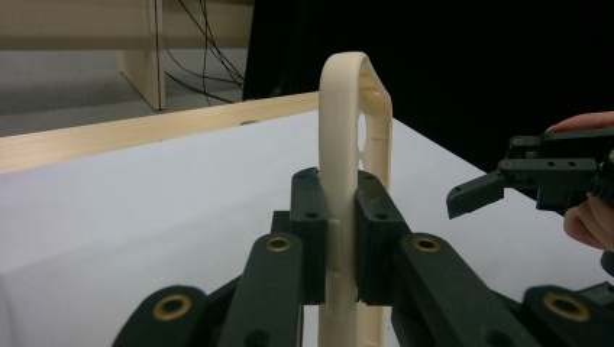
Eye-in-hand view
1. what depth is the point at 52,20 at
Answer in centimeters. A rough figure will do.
121 cm
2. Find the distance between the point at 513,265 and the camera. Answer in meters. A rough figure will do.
0.34 m
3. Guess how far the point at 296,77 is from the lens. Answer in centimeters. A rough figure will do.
144 cm
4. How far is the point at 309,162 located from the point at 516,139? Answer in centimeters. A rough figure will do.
24 cm
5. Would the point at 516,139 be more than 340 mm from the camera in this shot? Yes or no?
no
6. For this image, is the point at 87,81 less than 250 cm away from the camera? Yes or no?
yes
